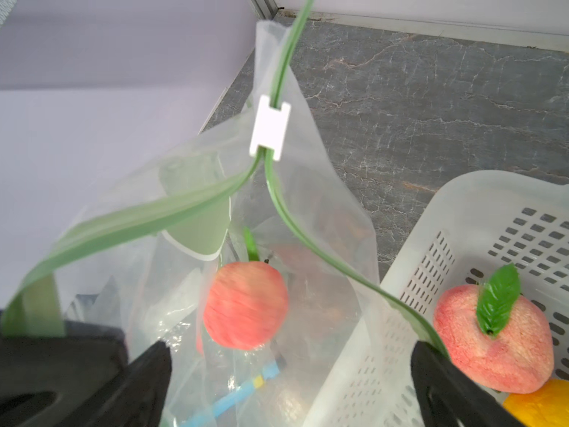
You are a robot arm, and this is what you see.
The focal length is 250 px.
Centering the claw on the white basket at (498, 218) means moving it 16 cm to the right and 0 cm up.
The along-axis distance from the fingertips to the white basket at (498, 218) works out to 11 cm.
From the fingertips, the distance to the green leaf at (500, 291) comes to 17 cm.
